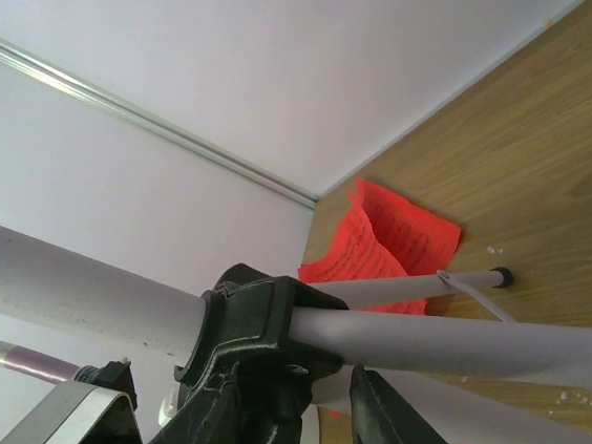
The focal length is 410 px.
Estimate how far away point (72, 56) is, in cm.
70.2
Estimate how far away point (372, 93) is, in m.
0.623
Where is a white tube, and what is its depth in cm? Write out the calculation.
Position in the image: (516, 352)
Opposite edges: (458, 373), (463, 319)
Size in pixels = √((463 − 458)² + (373 − 319)²) = 54 px
Actual size ≈ 1.3 cm
Distance from the camera = focal length × actual size / size in pixels = 410 × 1.3 / 54 = 9.9 cm
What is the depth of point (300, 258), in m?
0.891
